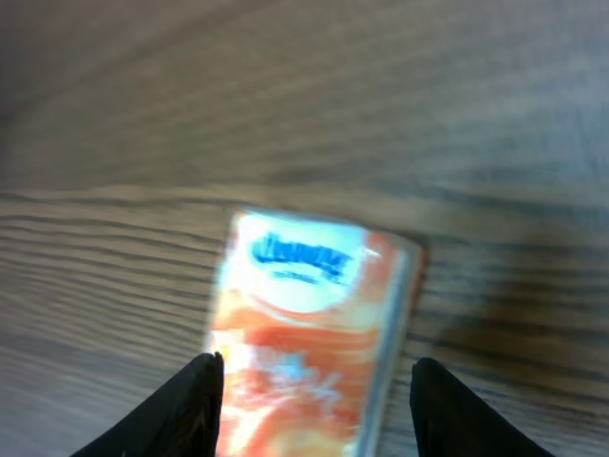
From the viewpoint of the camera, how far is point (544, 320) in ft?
0.343

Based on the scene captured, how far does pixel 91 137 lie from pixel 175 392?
0.155 metres

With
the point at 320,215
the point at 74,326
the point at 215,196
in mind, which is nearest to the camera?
the point at 320,215

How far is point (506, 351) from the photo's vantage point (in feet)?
0.356

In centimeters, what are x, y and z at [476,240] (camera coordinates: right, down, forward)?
(4.8, 0.3, 11.3)

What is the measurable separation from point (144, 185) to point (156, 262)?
1.28 inches

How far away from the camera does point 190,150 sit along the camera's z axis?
16.2 centimetres

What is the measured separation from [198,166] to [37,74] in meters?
0.121

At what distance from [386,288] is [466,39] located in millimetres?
76

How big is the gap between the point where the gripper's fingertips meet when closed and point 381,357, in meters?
0.035

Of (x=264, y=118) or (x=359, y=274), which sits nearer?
(x=359, y=274)

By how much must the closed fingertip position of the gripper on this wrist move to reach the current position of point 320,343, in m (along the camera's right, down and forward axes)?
(0.002, 0.001, 0.033)

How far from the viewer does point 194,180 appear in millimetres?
161

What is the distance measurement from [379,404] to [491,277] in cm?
5.1

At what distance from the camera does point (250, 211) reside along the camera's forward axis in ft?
0.486

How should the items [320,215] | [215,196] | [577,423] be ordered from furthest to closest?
1. [215,196]
2. [320,215]
3. [577,423]

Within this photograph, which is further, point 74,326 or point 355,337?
point 74,326

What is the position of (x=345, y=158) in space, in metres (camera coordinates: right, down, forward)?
(0.013, -0.023, 0.132)

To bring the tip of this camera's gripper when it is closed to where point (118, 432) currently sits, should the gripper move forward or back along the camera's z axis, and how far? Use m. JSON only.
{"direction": "back", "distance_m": 0.034}

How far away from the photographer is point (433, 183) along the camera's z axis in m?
0.119

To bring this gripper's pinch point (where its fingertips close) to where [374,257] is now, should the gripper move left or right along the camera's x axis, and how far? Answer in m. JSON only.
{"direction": "right", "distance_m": 0.018}

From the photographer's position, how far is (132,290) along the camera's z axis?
0.574ft

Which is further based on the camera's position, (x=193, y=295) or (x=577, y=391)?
(x=193, y=295)

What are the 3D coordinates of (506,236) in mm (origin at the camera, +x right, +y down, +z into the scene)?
(55, 2, 109)

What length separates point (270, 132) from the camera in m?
0.145

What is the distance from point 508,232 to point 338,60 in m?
0.076

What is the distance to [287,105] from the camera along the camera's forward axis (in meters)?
0.143
